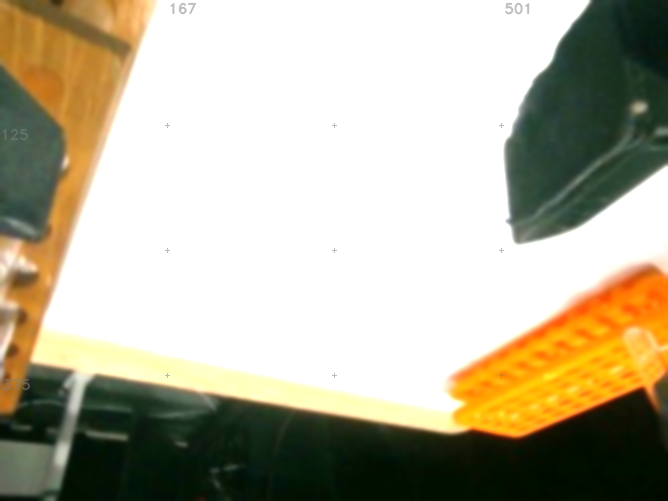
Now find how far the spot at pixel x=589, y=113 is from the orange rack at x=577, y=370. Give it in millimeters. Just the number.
417

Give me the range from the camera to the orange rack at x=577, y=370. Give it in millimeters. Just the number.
412

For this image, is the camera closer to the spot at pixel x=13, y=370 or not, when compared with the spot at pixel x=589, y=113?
no

